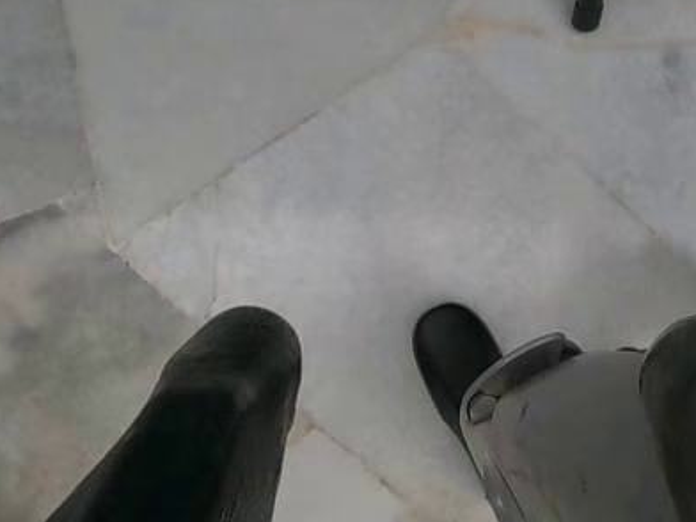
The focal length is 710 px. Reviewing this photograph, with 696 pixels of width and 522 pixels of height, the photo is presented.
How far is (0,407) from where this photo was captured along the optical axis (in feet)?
2.011

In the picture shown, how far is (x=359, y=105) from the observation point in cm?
60.9

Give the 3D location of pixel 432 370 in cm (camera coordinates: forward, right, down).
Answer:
(58.9, 7.0, 9.2)

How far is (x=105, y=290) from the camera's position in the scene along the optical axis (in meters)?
0.605

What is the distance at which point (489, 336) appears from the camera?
594 millimetres

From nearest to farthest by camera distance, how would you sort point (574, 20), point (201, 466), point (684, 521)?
point (201, 466) → point (684, 521) → point (574, 20)

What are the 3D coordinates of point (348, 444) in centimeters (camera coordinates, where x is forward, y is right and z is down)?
(60.4, 0.1, 15.8)

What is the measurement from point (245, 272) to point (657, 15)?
15.92 inches

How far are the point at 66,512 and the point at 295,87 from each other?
57.4 cm

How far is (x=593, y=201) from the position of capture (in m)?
0.599

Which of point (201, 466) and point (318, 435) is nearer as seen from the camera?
point (201, 466)

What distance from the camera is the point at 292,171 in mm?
613

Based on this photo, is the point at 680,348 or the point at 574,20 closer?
the point at 680,348

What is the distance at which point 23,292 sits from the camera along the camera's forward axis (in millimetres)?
609

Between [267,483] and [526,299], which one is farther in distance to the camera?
[526,299]

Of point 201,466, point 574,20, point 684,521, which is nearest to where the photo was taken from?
point 201,466

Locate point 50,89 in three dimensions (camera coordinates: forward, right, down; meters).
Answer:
(0.622, -0.242, -0.139)

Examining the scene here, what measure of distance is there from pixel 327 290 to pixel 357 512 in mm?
192

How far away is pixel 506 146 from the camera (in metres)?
0.598

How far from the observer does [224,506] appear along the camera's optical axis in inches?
2.54

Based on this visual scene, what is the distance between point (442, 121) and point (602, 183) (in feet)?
0.480

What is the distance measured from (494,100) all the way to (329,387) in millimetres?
279

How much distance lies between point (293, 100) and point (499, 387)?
0.369m
